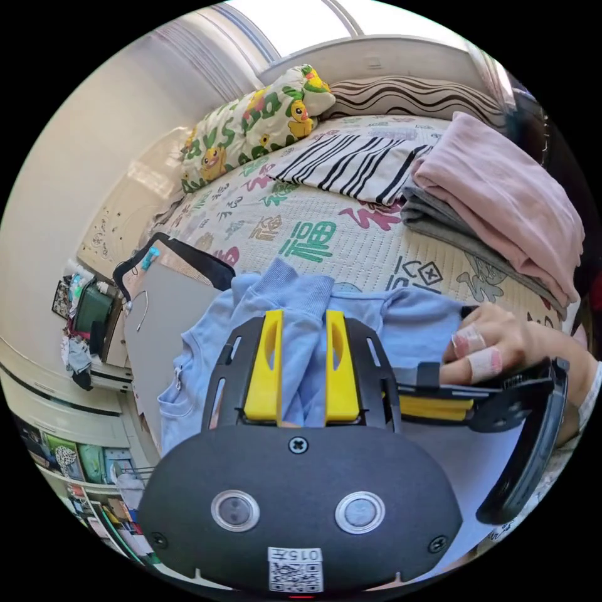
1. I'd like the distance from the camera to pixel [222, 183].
75.2 centimetres, roughly.
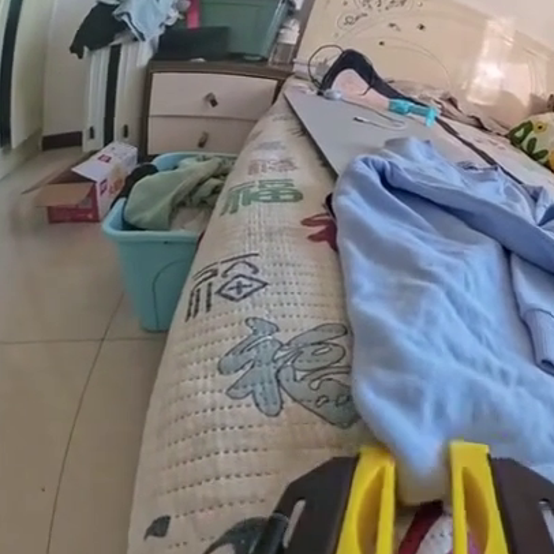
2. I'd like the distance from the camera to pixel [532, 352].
23.6 centimetres, roughly.
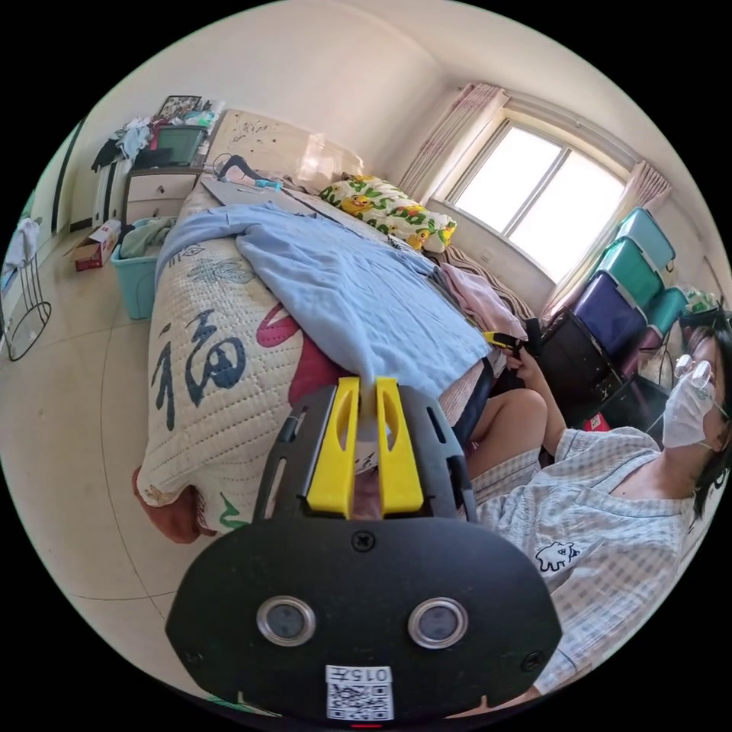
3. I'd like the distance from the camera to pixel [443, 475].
6.8 centimetres, roughly.
